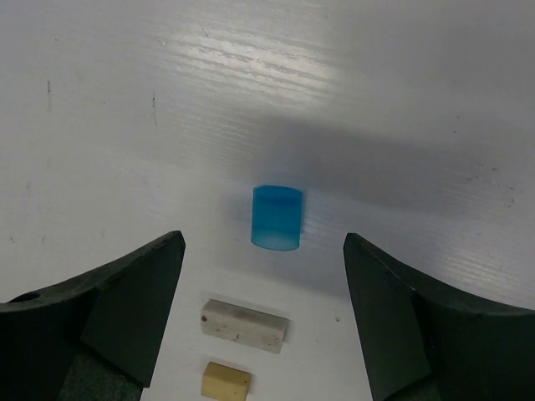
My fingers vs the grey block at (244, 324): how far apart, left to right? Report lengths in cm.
Left: 1.3 centimeters
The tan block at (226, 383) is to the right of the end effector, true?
No
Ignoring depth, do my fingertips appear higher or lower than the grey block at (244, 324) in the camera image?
Higher
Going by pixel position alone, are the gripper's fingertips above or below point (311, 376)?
Above
